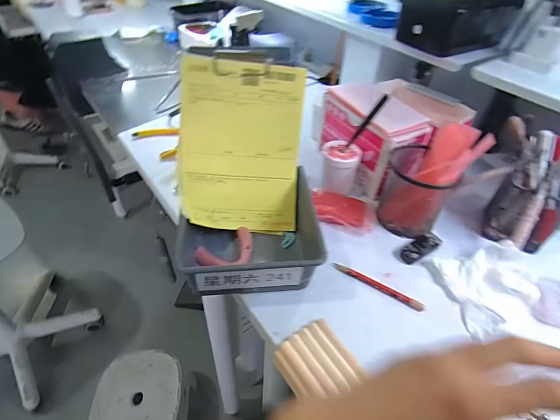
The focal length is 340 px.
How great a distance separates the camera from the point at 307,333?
1.167ft

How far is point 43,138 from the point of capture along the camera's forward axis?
2022mm

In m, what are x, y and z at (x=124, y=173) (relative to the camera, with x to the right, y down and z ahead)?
(-0.358, -0.085, 0.786)

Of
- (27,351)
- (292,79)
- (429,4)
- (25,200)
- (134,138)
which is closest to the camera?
(292,79)

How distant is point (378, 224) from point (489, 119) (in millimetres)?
345

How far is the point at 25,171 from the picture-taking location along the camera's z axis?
1781 millimetres

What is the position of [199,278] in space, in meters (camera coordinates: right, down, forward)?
(-0.083, 0.072, 0.355)

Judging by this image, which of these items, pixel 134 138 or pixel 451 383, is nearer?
pixel 451 383

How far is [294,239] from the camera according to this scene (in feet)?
1.475

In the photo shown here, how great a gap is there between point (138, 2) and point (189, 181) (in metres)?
1.298

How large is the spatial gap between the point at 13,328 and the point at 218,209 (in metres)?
1.067

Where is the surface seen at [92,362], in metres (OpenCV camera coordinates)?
(-0.655, 0.533, 1.189)

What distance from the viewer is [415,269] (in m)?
0.434

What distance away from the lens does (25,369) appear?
1.057 meters

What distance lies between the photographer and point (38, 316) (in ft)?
4.081

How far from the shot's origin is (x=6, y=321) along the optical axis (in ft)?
3.532

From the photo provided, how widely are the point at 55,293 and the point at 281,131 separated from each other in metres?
1.319

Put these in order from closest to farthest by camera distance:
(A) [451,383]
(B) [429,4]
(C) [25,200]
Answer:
(A) [451,383] < (B) [429,4] < (C) [25,200]

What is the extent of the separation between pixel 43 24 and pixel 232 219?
1154 millimetres

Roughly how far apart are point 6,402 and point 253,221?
1.170 m

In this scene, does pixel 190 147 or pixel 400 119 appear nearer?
pixel 190 147

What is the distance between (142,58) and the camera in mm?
1088

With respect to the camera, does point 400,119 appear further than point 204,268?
Yes
